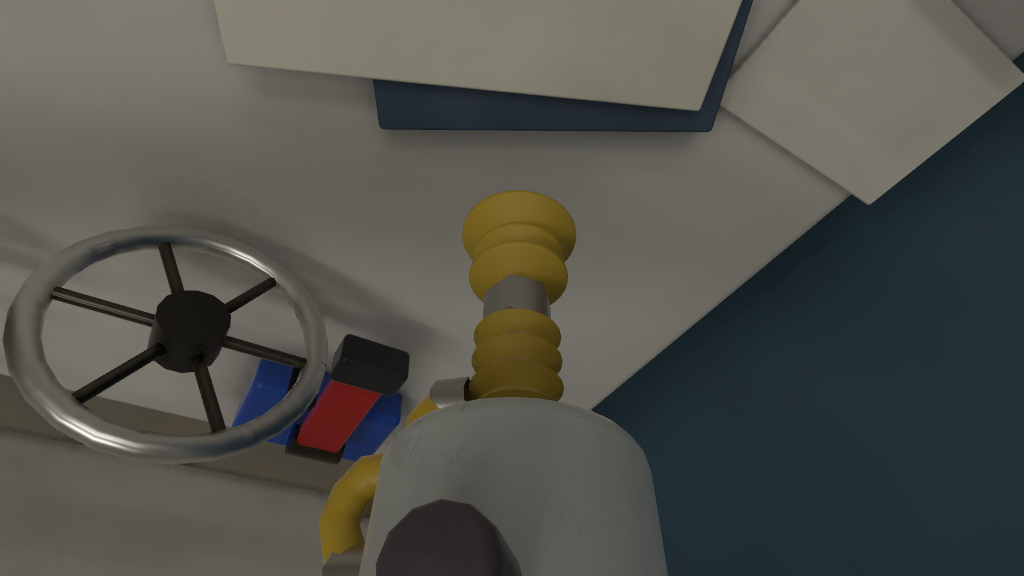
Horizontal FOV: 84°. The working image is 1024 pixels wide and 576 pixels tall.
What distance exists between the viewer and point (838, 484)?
0.530 meters

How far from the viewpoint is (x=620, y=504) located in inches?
2.61

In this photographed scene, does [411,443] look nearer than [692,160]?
Yes

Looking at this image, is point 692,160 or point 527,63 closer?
point 527,63

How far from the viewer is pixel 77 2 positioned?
1.298 feet

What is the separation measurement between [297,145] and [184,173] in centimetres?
10.7

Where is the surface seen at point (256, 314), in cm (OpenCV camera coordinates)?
(-28.1, 2.9, 62.4)

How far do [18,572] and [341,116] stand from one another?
222.1 centimetres

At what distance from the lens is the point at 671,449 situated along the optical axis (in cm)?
72.5

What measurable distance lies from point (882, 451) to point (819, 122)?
0.297 meters

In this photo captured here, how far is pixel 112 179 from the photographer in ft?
1.625

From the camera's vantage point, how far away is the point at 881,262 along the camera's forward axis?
0.569 meters

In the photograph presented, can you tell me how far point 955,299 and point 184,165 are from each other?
2.240 ft

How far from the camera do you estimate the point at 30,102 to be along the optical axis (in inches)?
17.46

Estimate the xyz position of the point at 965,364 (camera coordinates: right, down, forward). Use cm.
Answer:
(38.0, 6.4, 47.5)

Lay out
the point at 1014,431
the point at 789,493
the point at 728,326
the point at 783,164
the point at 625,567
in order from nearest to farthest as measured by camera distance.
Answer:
the point at 625,567, the point at 1014,431, the point at 783,164, the point at 789,493, the point at 728,326

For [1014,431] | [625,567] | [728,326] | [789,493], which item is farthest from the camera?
[728,326]

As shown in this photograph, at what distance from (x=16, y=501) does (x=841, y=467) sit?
247.7cm

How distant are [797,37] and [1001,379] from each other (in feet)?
1.032

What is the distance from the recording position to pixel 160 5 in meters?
0.400

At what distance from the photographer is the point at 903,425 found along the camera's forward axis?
50.0 cm

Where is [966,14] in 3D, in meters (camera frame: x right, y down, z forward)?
(0.349, -0.210, 0.436)

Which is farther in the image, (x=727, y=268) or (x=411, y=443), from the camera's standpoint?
(x=727, y=268)
